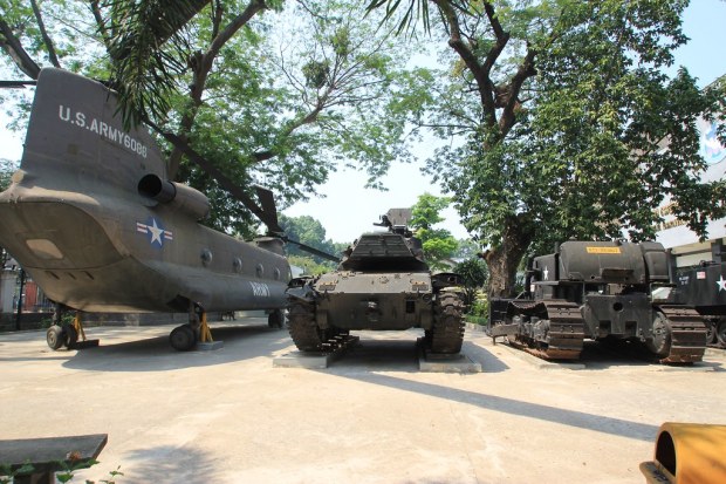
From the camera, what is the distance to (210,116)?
18203mm

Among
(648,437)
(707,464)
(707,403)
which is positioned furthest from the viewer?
(707,403)

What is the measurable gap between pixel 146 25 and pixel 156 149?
7.39 m

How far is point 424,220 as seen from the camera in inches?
1566

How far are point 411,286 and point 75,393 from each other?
4.68m

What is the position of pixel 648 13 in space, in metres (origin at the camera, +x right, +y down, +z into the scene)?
(7.45, -5.97, 14.49)

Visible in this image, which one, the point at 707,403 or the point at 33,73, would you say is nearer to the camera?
the point at 707,403

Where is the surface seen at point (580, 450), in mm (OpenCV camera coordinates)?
(1660, 1593, 4238)

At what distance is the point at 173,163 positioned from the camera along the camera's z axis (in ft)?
54.8

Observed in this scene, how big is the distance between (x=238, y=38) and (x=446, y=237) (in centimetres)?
2389

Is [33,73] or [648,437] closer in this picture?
[648,437]

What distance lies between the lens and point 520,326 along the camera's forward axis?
10703 mm

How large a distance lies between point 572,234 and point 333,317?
891 cm

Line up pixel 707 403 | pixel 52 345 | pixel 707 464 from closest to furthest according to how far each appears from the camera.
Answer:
pixel 707 464 → pixel 707 403 → pixel 52 345

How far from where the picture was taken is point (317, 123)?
2272 cm

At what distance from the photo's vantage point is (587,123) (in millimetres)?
14578

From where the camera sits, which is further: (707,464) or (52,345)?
(52,345)

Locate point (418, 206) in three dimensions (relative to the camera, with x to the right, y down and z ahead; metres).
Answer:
(3.99, -2.52, 39.78)

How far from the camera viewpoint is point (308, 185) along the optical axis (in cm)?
2297

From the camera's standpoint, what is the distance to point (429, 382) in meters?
7.31

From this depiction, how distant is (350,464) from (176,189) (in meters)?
8.32

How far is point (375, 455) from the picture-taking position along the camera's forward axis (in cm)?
412

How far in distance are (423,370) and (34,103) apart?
7.48m
